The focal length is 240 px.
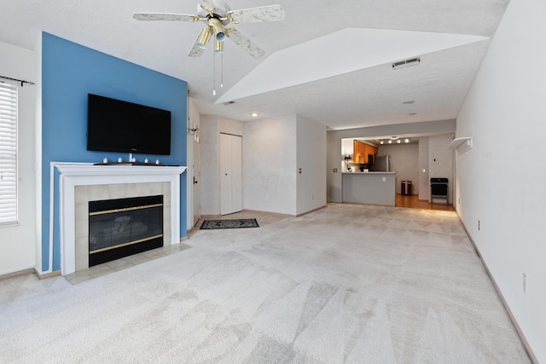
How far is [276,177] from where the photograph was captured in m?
6.12

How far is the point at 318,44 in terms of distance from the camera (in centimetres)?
350

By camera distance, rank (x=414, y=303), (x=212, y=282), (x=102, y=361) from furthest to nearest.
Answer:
(x=212, y=282) > (x=414, y=303) > (x=102, y=361)

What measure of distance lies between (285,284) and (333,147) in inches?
259

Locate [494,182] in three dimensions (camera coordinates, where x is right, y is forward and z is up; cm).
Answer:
(220, 237, -1)

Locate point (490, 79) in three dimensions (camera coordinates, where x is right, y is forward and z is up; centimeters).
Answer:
(232, 254, 109)

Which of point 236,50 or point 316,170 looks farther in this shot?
point 316,170

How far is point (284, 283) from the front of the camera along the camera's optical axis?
241cm

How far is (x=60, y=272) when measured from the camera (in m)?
2.70

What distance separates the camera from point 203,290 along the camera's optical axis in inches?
89.7

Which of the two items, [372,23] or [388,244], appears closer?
[372,23]

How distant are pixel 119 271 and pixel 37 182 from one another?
1.37m

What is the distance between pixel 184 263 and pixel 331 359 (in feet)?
6.87

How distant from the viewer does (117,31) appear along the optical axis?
2.69 m

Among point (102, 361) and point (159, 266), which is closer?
point (102, 361)

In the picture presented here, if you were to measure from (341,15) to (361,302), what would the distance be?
3.12 metres

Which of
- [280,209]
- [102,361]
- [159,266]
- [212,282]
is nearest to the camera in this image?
[102,361]

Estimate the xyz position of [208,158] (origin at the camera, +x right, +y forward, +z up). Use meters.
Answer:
(-1.62, 5.97, 0.60)

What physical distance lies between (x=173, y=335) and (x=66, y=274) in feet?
6.31

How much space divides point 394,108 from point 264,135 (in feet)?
10.2

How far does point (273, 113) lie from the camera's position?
577 cm

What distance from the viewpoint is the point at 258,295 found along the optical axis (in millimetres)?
2184

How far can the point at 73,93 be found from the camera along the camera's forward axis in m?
2.78
